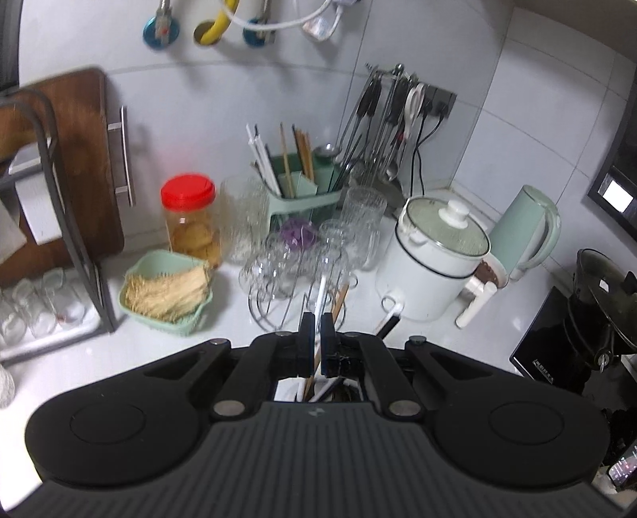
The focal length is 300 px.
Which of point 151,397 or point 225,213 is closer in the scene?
point 151,397

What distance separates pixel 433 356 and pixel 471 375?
1.5cm

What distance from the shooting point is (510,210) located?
66.8cm

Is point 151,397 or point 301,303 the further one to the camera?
point 301,303

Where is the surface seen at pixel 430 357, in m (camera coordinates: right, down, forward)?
(0.034, 0.032, 0.082)

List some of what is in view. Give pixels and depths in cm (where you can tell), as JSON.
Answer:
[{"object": "red-lidded jar", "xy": [191, 215], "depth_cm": 43.3}, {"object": "white chopstick", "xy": [321, 295]}, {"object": "green utensil caddy", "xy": [307, 195], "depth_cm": 53.0}, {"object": "white cooker", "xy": [434, 263], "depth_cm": 44.3}]

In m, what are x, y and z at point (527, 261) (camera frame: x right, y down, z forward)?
(0.542, 0.026, 0.634)

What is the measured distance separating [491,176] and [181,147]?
0.98 meters

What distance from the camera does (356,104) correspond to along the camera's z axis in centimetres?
53.3

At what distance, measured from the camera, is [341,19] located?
0.43 m

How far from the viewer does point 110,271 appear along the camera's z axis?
0.47 metres

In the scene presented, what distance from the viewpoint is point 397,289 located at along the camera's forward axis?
512mm

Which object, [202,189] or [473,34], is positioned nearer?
[202,189]

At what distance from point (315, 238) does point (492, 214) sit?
2.688ft

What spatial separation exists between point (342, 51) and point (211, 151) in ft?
1.03

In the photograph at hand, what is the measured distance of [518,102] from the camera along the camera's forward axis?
0.74m

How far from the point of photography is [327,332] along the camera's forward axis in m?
0.12

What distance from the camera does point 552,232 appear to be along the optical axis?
0.54m
